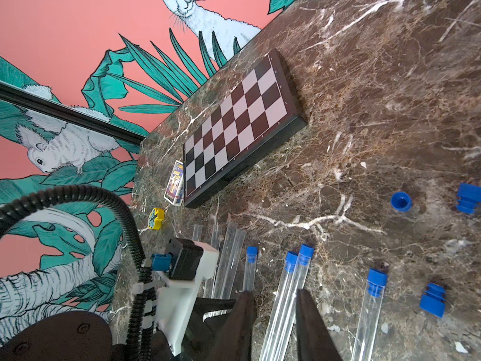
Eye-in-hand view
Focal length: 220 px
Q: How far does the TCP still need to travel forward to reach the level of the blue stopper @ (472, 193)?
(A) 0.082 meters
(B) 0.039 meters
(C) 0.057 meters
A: A
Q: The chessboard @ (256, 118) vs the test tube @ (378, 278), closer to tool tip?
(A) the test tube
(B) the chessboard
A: A
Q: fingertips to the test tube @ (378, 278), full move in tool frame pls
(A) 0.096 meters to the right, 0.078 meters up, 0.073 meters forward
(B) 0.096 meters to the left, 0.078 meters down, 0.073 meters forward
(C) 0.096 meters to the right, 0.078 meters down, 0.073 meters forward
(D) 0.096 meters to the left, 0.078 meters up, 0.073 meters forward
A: C
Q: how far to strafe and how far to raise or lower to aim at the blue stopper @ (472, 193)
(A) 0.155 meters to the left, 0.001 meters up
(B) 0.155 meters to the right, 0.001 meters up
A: B
